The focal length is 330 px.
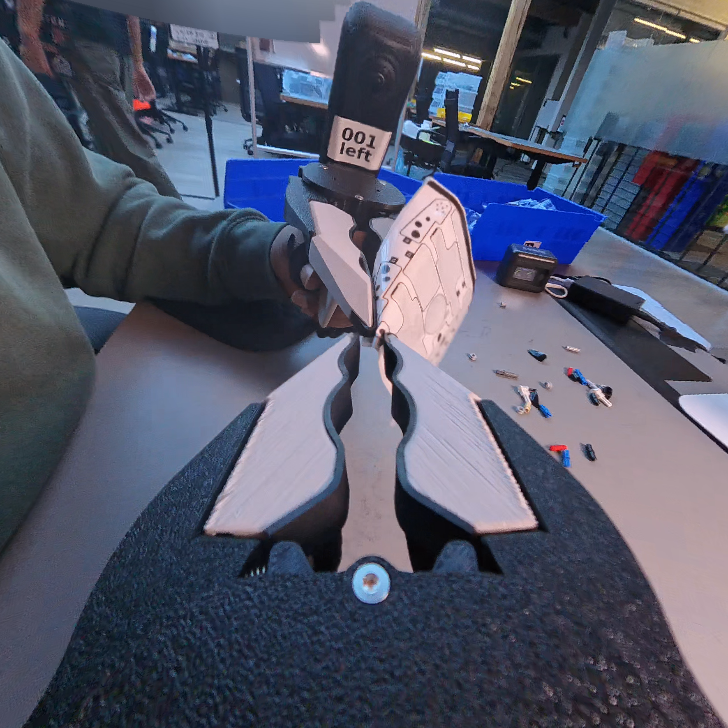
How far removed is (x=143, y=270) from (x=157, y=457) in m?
0.196

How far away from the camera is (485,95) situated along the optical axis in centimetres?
465.6

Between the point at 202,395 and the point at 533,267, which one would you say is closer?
the point at 202,395

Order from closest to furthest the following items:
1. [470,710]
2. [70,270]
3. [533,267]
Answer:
[470,710] < [70,270] < [533,267]

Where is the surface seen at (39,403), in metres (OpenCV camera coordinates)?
(-0.197, 0.025, 0.209)

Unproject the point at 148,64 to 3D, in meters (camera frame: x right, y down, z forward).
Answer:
(-2.377, -3.312, 3.850)

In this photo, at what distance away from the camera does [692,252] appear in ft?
12.382

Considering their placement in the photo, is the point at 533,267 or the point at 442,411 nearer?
the point at 442,411

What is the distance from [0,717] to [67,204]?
337 millimetres

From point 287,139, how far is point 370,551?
10.564 ft

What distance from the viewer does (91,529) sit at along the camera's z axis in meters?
0.186

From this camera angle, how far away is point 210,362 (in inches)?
11.91

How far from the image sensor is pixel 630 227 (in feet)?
13.859

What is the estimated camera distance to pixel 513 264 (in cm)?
52.0

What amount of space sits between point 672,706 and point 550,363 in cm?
39.6

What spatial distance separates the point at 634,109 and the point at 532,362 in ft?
18.866

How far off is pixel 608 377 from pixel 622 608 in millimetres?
419

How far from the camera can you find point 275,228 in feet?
0.939

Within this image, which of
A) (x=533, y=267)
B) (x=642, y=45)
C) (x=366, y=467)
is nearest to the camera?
(x=366, y=467)

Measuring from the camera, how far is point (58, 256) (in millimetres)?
307

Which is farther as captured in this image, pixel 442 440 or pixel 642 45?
pixel 642 45

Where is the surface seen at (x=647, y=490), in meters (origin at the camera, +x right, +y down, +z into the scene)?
(0.233, 0.105, 0.260)

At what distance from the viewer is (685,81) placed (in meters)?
3.511
